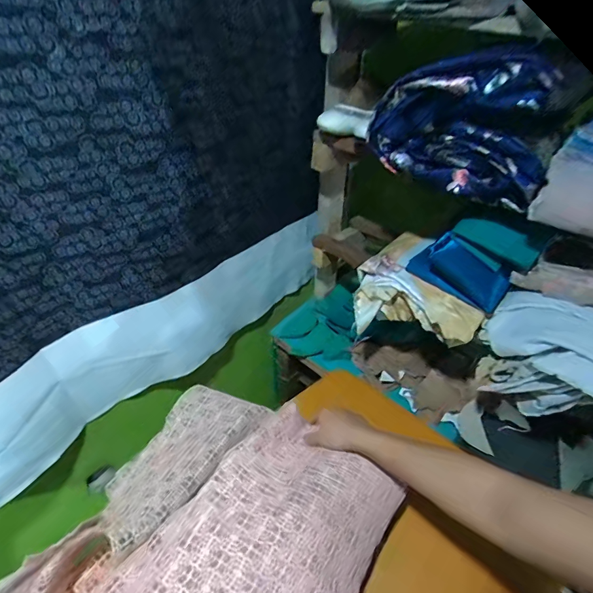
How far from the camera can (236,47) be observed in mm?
669

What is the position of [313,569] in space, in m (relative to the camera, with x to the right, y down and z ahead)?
(0.019, 0.303, 0.423)

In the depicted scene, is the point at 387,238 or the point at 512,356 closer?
the point at 512,356

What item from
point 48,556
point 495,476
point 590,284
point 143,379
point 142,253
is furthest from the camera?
point 143,379

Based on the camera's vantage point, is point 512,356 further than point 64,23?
Yes

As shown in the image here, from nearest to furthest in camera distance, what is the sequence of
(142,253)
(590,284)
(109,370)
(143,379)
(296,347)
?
(590,284), (142,253), (109,370), (143,379), (296,347)

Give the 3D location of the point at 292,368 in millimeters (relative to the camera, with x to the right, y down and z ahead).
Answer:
(-13, 228, 1201)

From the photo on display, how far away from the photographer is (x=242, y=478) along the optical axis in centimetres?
49.6

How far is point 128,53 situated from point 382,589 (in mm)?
977

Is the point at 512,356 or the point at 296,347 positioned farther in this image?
the point at 296,347

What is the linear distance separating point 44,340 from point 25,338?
0.101ft

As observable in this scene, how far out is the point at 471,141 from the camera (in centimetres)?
58.0

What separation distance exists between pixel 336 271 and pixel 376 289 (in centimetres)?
34.1

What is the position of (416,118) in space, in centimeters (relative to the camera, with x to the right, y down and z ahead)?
(19.7, -29.2, 62.5)

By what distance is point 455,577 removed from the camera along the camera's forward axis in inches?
27.21

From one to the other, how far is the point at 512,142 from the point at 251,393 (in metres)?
0.942

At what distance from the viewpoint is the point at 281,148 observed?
837mm

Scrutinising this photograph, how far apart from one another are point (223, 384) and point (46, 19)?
929 millimetres

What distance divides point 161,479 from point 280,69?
766 mm

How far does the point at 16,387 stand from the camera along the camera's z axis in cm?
63.5

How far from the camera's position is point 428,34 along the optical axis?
63.3cm

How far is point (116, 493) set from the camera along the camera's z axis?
583mm

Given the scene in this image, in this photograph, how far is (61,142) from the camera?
518 millimetres
